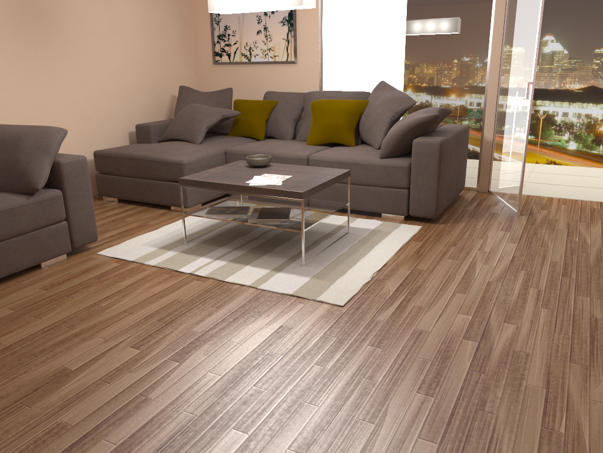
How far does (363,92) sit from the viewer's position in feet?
19.1

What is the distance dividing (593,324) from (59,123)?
511cm

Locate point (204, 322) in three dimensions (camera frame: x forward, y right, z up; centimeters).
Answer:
(301, -56, -55)

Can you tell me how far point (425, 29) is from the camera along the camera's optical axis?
224 inches

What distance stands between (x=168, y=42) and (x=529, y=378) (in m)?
5.91

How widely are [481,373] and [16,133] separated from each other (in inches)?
140

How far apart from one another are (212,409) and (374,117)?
12.1 feet

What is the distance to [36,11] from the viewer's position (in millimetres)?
5054

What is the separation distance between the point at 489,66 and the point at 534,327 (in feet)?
11.4

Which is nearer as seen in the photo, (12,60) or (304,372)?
(304,372)

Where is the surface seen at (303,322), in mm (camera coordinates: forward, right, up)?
(2993, 12, -548)

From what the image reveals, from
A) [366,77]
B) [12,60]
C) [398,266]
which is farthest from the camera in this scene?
[366,77]

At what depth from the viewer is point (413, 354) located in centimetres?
265

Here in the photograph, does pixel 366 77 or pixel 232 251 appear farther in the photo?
pixel 366 77

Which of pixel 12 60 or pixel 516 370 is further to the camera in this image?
pixel 12 60

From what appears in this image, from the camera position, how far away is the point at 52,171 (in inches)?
154

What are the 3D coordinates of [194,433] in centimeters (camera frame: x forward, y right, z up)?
(211, -43, -83)

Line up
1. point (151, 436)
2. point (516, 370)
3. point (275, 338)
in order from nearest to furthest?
1. point (151, 436)
2. point (516, 370)
3. point (275, 338)

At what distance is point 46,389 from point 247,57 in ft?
17.3

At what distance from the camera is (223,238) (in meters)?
4.42

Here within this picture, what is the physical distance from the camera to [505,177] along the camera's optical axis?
208 inches

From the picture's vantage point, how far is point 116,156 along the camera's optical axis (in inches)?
214

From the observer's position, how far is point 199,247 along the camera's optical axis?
4210mm
